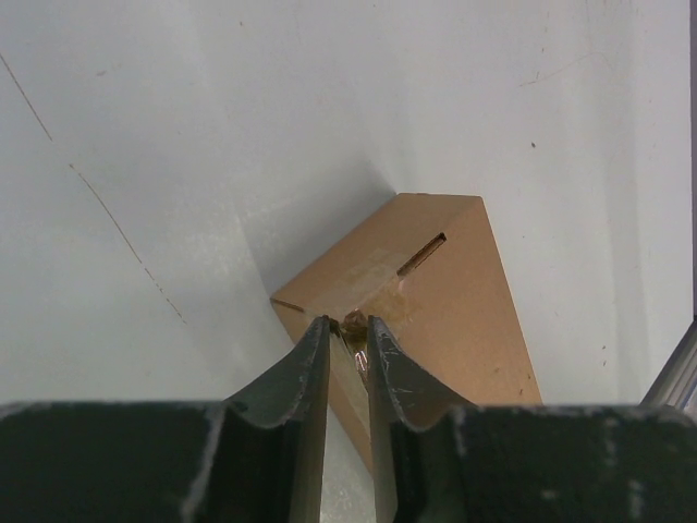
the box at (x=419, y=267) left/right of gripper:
right
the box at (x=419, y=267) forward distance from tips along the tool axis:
2.2 cm
